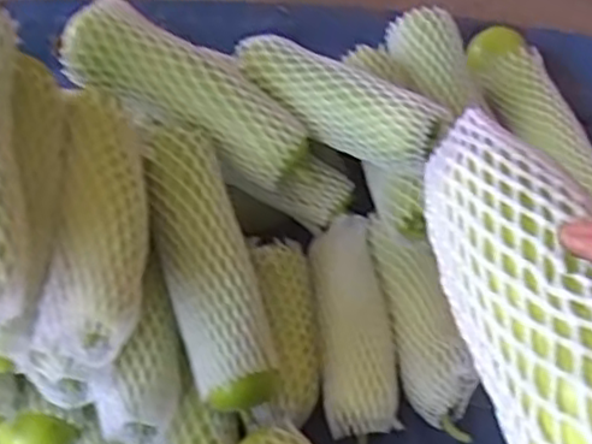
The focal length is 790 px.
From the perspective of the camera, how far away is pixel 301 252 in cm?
81.2

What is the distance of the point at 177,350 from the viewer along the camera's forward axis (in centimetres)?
69.1

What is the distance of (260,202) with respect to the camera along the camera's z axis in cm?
82.4

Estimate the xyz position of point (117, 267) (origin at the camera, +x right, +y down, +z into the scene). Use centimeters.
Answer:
(-13.5, 3.5, 61.3)

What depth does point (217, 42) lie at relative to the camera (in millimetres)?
1075

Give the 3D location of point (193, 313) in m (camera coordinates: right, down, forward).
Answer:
(-0.087, 0.078, 0.674)

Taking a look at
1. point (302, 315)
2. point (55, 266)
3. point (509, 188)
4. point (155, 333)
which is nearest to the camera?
point (509, 188)

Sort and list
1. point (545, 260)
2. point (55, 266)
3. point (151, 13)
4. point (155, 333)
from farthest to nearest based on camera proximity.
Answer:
point (151, 13)
point (155, 333)
point (55, 266)
point (545, 260)

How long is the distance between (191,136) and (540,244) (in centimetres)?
46.3

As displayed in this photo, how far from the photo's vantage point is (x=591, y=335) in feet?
0.846

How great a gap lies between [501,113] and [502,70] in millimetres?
54

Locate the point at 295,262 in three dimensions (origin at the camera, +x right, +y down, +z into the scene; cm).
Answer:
(0.0, 4.0, 77.6)

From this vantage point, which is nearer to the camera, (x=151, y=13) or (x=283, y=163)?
(x=283, y=163)

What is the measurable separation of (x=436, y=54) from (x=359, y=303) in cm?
27.7

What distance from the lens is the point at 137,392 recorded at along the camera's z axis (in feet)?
2.128

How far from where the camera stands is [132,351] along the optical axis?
66.3cm

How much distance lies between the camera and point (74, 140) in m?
0.678

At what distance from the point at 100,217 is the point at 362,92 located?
0.876ft

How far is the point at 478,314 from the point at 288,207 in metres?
0.503

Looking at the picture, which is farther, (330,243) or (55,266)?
(330,243)

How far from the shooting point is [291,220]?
32.49 inches

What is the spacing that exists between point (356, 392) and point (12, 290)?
304 millimetres
